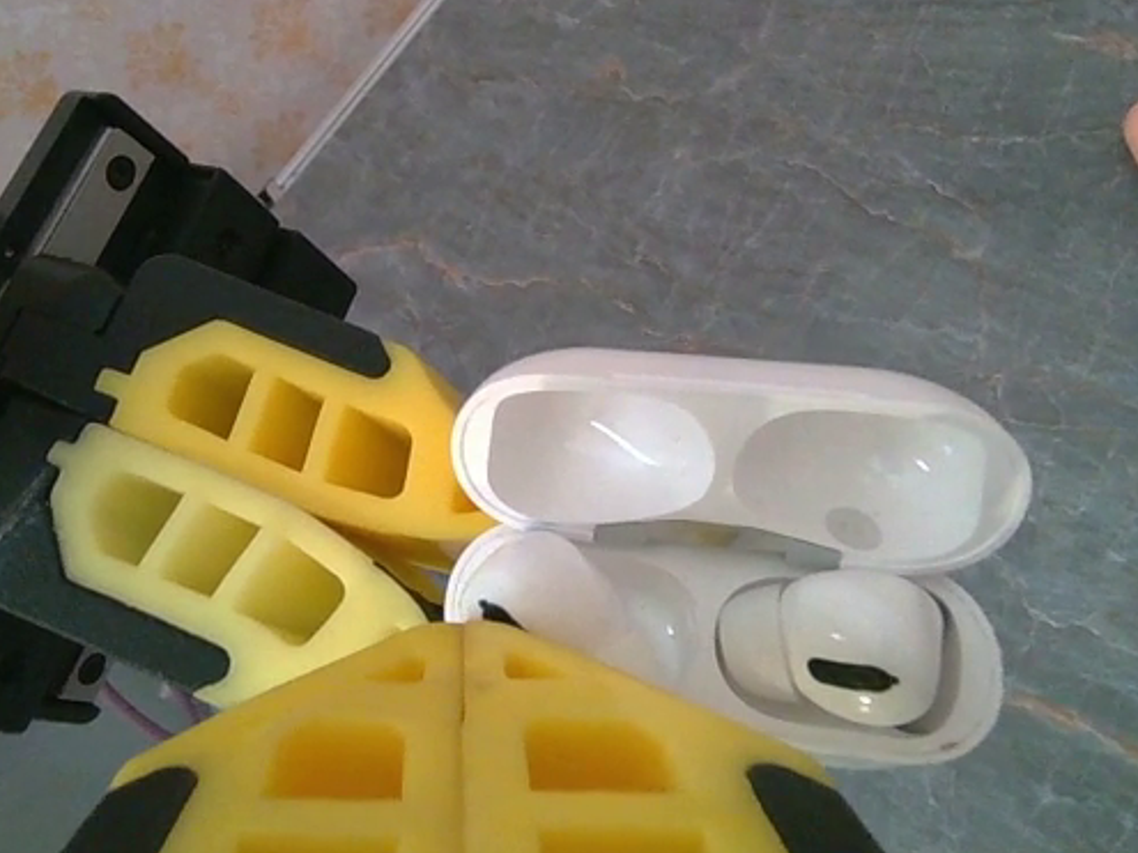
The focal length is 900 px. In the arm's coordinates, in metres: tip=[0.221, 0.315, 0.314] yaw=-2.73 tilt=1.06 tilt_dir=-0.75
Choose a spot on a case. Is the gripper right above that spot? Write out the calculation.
Case: pixel (975, 693)
Going straight down, the gripper lands at: (962, 751)
Error right in the image ≈ 0.043 m
Error up in the image ≈ -0.002 m
Image right, in the arm's axes = (cos(yaw), sin(yaw)) = (cos(-2.73), sin(-2.73)) = (-0.916, -0.400)
Image up, in the arm's axes = (-sin(yaw), cos(yaw)) = (0.400, -0.916)
Move = error right × image right + error up × image up = 0.043 × (-0.916, -0.400) + (-0.002) × (0.400, -0.916) = (-0.040, -0.015) m
New position = tip + move = (0.221, 0.315) + (-0.040, -0.015) = (0.181, 0.300) m
Length of the move = √((-0.040)² + (-0.015)²) = 0.043 m
Lined up (within 0.02 m)? 0.043 ≥ 0.02, so no
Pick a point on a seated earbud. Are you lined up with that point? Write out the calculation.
Seated earbud: pixel (851, 647)
Going straight down, the gripper lands at: (962, 751)
Error right in the image ≈ 0.033 m, after correcting for the viewing angle (in raw pixels, the point is left of the landing spot)
Error up in the image ≈ 0.002 m
Image right, in the arm's axes = (cos(yaw), sin(yaw)) = (cos(-2.73), sin(-2.73)) = (-0.916, -0.400)
Image up, in the arm's axes = (-sin(yaw), cos(yaw)) = (0.400, -0.916)
Move = error right × image right + error up × image up = 0.033 × (-0.916, -0.400) + 0.002 × (0.400, -0.916) = (-0.029, -0.015) m
New position = tip + move = (0.221, 0.315) + (-0.029, -0.015) = (0.192, 0.300) m
Length of the move = √((-0.029)² + (-0.015)²) = 0.033 m
Lined up (within 0.02 m)? 0.033 ≥ 0.02, so no
